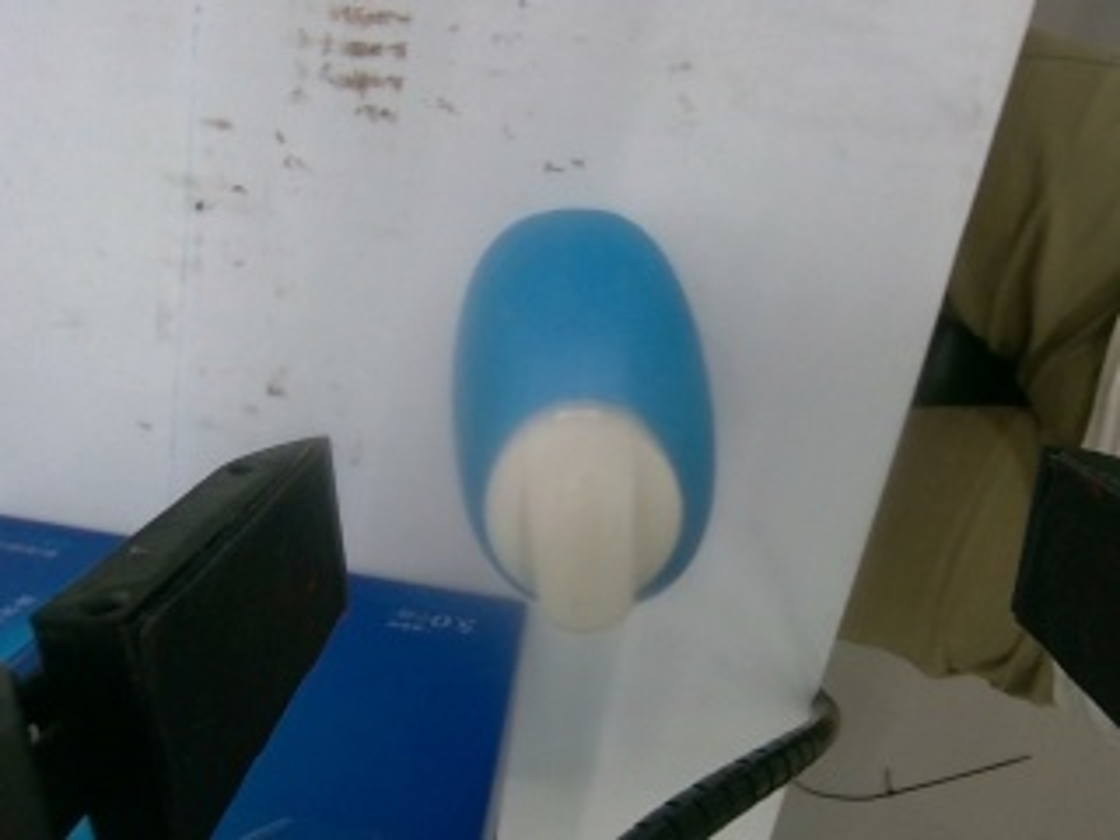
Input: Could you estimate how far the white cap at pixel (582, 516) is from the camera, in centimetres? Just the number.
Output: 11.6
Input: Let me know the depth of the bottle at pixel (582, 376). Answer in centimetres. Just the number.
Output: 13.5
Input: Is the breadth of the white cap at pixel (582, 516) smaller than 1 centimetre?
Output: No
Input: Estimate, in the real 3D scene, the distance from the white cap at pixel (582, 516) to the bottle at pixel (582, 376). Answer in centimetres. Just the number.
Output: 2.9
